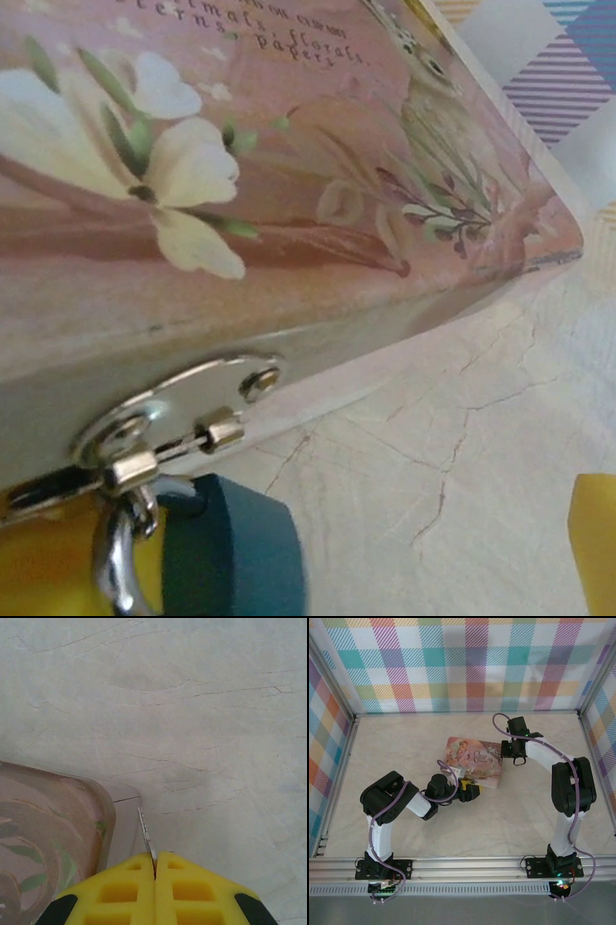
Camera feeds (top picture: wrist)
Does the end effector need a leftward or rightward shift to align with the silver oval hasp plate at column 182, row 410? Left
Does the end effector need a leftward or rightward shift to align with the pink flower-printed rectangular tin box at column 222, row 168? Left
